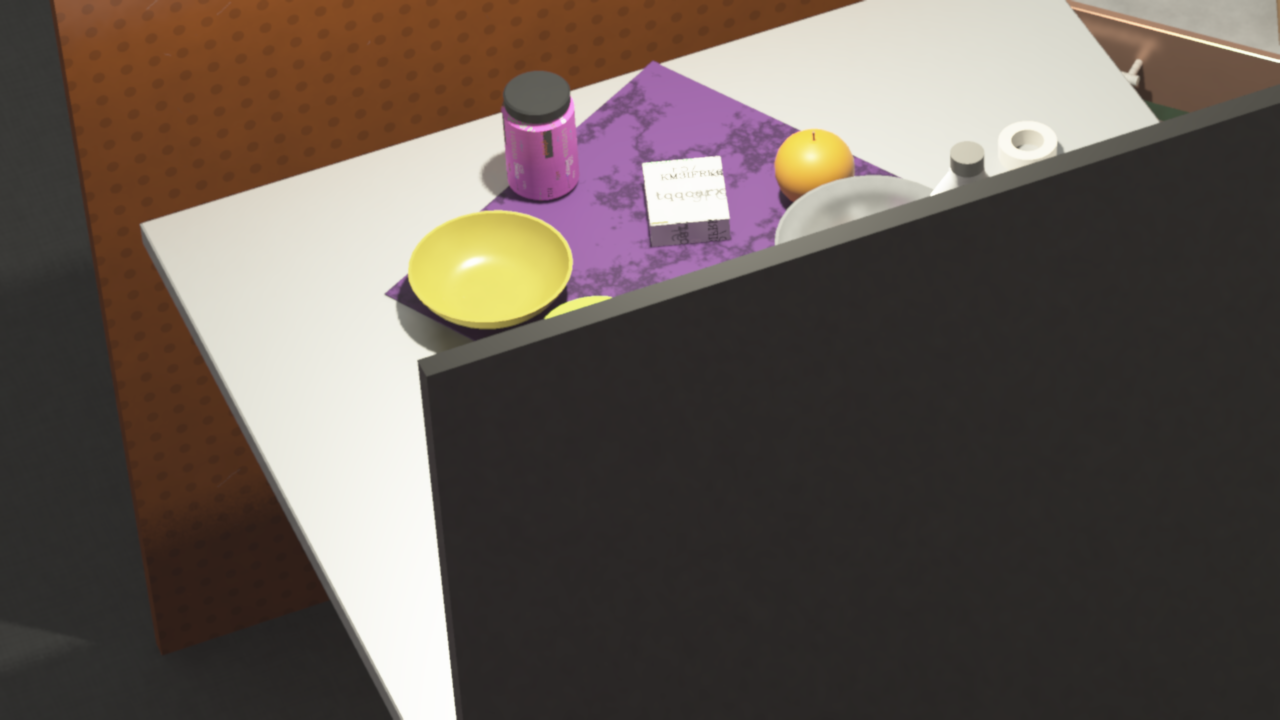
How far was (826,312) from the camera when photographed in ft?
12.77

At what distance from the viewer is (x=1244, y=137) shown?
12.971ft

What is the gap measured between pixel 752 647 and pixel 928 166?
0.84 m

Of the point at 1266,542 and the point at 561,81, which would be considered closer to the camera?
the point at 1266,542

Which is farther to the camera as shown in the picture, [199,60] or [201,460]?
[201,460]

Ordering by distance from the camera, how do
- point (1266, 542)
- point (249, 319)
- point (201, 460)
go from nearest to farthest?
point (1266, 542) → point (249, 319) → point (201, 460)

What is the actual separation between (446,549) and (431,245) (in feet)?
2.83

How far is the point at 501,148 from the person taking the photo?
4.86 m

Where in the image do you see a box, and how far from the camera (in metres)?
(686,201), 4.747 metres

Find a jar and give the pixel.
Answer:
(540, 136)

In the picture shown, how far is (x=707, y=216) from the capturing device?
4.73 metres

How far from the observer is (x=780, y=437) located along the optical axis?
13.000 feet

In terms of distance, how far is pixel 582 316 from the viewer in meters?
3.80

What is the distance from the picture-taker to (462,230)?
473.3 centimetres

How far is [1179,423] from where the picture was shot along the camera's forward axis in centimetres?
414.4

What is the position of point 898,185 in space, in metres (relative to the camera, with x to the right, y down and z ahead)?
(0.243, -0.164, 4.720)

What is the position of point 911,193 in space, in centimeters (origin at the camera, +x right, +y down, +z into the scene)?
(25.5, -15.7, 471.9)

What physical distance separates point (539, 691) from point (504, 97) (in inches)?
34.27

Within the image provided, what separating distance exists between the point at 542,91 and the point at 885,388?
866 mm
